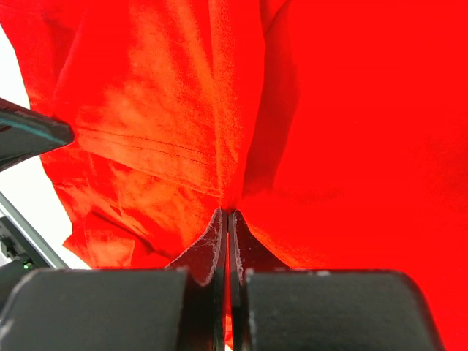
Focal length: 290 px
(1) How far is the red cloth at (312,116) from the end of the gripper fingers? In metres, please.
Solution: 0.064 m.
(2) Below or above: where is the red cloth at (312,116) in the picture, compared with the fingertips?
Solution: Above.
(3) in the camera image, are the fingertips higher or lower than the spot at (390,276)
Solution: Higher.
